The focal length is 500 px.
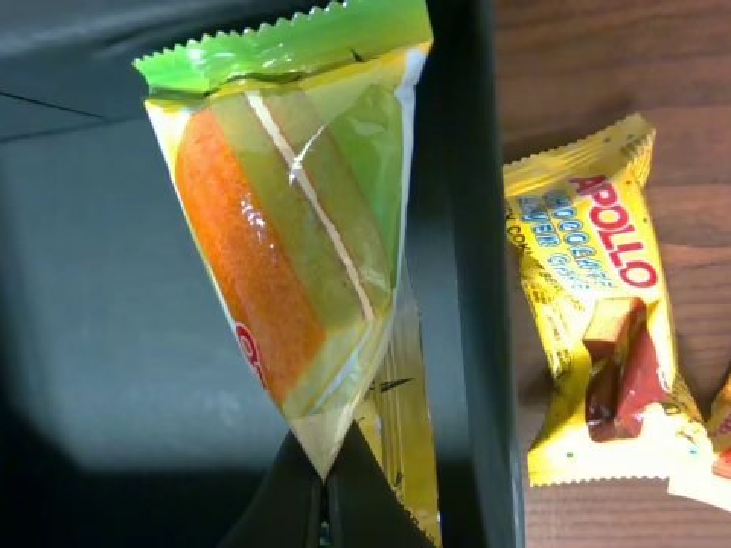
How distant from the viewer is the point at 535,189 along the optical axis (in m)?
0.158

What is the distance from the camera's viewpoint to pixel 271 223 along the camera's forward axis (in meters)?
0.076

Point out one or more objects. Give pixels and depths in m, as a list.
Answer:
- green packet (293,259): 0.075 m
- Apollo packet (596,306): 0.158 m
- desk (596,63): 0.167 m
- container (34,335): 0.191 m

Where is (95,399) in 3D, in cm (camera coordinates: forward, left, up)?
(19.5, 11.2, -5.2)

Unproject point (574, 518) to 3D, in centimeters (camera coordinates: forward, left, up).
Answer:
(19.7, -8.0, -9.4)

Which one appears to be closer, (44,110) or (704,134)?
(44,110)

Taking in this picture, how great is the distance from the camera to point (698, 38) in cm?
16.5

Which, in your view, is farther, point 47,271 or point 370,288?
point 47,271

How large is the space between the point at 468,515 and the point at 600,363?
0.074 metres

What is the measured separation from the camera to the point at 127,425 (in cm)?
19.6

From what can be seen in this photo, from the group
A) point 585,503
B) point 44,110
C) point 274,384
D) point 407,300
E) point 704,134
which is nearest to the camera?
point 274,384

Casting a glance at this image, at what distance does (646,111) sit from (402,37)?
0.391 feet

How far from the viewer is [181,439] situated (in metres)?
0.196

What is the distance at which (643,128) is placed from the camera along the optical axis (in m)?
0.160

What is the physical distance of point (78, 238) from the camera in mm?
183

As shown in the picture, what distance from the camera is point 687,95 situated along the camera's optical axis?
16.8cm

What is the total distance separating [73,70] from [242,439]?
0.144 meters

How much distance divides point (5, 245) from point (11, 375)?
0.055m
